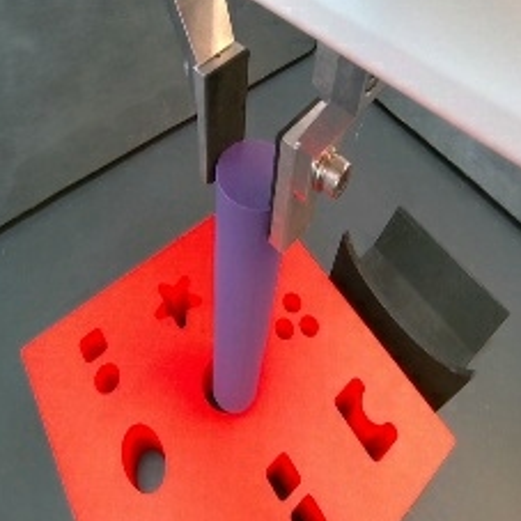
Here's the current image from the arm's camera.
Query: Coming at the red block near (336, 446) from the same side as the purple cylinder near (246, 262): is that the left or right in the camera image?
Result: Left.
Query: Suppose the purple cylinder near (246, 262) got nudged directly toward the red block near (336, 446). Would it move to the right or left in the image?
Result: Right.
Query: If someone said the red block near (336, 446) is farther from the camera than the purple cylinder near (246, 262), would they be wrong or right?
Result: Right.
